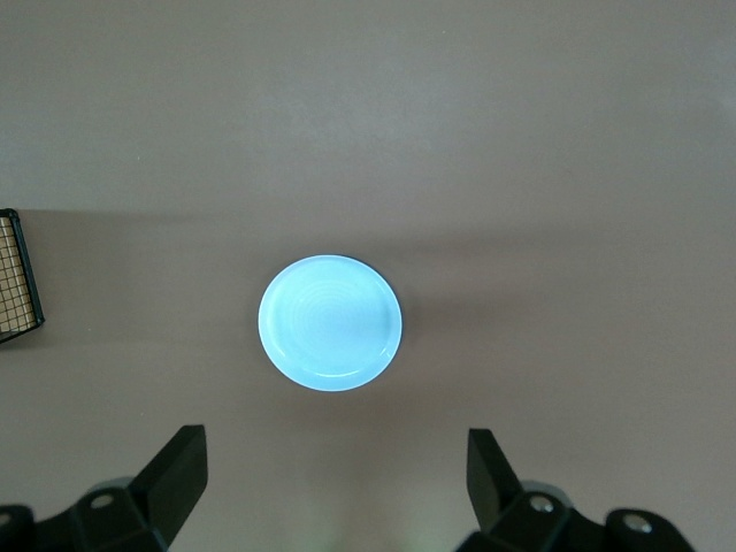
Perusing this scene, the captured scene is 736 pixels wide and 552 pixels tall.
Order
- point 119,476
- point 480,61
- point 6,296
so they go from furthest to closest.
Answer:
point 119,476
point 6,296
point 480,61

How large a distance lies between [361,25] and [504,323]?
40.4 cm

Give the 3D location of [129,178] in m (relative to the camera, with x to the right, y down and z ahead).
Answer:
(-0.304, -0.125, 0.556)

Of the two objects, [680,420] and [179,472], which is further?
[680,420]

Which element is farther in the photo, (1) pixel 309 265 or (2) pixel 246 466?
(2) pixel 246 466

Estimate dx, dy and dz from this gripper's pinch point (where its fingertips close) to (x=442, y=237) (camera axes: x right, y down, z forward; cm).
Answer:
(10.0, -11.0, 39.7)

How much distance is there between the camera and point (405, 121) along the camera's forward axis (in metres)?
0.530

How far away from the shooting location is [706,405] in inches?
23.71

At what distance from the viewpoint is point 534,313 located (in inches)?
22.83

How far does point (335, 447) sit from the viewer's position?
2.083 feet

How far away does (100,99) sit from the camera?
535 millimetres

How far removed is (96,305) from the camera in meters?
0.596

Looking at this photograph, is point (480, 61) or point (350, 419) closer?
point (480, 61)

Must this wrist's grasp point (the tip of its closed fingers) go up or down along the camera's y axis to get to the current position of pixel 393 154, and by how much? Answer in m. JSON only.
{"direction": "up", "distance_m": 0.209}

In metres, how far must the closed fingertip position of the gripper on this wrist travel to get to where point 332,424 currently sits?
0.488

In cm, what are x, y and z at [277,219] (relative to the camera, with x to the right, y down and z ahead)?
(-11.8, -7.4, 56.3)

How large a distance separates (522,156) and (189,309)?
18.51 inches

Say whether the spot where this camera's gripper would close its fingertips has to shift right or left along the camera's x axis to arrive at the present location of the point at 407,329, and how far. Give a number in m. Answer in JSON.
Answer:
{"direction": "right", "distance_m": 0.059}

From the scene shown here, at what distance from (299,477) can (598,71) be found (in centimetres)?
66.1

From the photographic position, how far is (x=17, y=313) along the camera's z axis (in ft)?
1.880

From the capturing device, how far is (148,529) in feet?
0.365

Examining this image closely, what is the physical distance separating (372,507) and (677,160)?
0.620 meters

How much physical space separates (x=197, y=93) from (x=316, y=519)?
2.007ft

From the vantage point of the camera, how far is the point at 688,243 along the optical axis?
0.553 m

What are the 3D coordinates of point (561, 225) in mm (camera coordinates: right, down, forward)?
(238, -65, 553)

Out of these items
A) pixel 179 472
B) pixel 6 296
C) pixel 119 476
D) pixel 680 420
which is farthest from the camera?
pixel 119 476

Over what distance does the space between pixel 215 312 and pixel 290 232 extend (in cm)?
15.0
